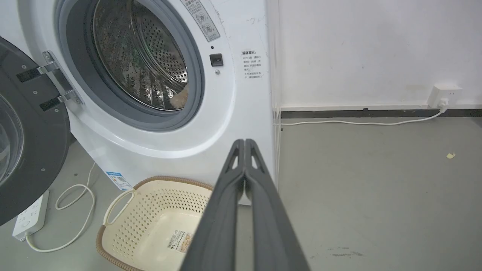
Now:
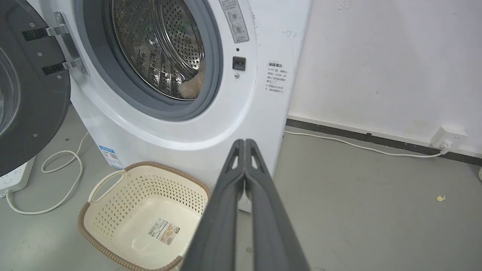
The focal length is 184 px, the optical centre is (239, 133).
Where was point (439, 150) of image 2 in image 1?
[438, 110]
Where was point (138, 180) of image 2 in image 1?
[149, 197]
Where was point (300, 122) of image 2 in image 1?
[296, 112]
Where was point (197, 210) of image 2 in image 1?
hidden
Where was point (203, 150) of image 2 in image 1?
[203, 152]
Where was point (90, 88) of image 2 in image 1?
[87, 116]
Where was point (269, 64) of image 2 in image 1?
[242, 53]
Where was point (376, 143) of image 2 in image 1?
[375, 116]
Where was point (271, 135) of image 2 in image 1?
[262, 121]
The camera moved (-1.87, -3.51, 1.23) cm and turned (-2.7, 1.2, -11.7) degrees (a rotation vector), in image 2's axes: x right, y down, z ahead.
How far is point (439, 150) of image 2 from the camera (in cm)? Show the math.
Same point in image 1: (438, 110)
Lens distortion: too large to triangulate
Depth ≈ 76.2 cm
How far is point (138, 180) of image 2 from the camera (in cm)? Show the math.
Same point in image 1: (149, 197)
Lens distortion: small
Corrected for the turn = (149, 197) rotated by (2.7, -1.2, 11.7) degrees = (135, 168)
Shift in y = 168 - 180 = -12 px
Pixels from centre = 168 - 133 = 35 px
Depth = (focal length × move down - pixels from centre × move ahead) / shift = (184 × (-3.51) - 35 × 1.23) / (-12) = (-645.84 - 43.05) / (-12) = -688.89 / (-12) = 57.4 cm
